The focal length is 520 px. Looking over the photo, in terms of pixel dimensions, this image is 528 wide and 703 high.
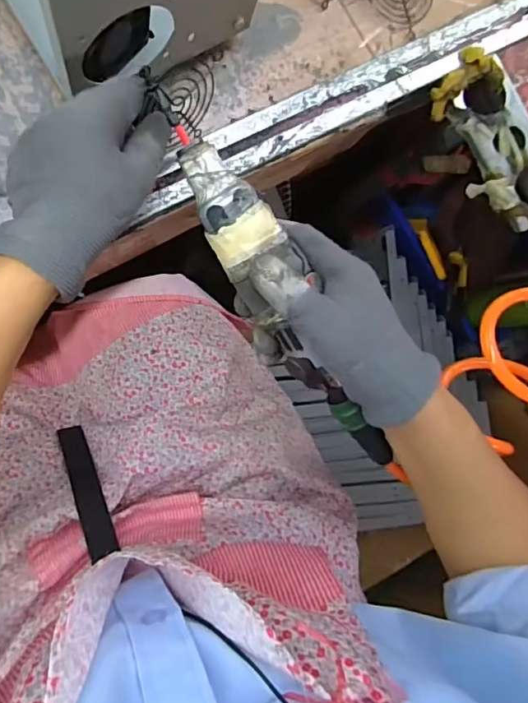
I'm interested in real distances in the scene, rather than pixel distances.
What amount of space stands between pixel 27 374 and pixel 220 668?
15.26 inches

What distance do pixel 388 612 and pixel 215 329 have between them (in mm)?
283

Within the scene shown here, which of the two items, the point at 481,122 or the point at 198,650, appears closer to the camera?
the point at 198,650

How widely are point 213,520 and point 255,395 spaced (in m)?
0.128

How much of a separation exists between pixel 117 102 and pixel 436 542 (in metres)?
0.360

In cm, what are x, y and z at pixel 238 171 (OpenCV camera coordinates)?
(-2.1, -14.3, 39.1)

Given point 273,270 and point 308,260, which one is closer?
point 273,270

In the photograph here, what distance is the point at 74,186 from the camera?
254 mm

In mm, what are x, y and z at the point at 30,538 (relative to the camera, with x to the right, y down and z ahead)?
(-193, 151, 426)

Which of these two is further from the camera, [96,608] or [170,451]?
[170,451]

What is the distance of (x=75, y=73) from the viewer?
0.958 ft

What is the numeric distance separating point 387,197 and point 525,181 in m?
0.326

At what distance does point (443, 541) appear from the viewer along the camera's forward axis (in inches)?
15.36

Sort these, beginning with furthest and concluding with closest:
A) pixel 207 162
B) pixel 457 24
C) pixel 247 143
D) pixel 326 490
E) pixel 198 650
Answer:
pixel 326 490 → pixel 457 24 → pixel 247 143 → pixel 207 162 → pixel 198 650

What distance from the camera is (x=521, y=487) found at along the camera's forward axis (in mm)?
363

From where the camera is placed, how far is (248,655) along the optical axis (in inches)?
10.01

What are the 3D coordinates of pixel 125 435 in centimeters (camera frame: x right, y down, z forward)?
(-12.4, 7.1, 45.5)

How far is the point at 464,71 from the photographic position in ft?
1.411

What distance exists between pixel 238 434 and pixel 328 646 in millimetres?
239

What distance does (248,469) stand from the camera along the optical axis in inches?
18.91

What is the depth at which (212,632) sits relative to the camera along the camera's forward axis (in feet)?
0.888

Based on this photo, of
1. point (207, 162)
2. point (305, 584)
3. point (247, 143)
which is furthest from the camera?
point (247, 143)

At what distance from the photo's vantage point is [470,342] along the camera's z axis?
839mm
